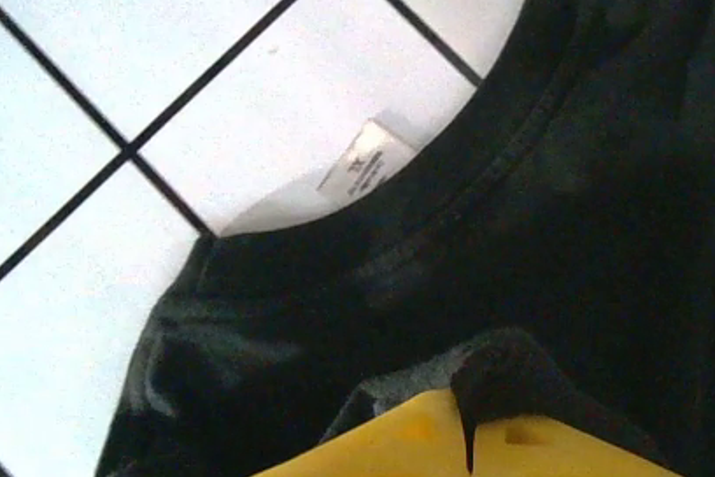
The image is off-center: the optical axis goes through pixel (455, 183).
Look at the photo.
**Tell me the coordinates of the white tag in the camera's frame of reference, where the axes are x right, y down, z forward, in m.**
[-0.026, -0.010, 0.234]

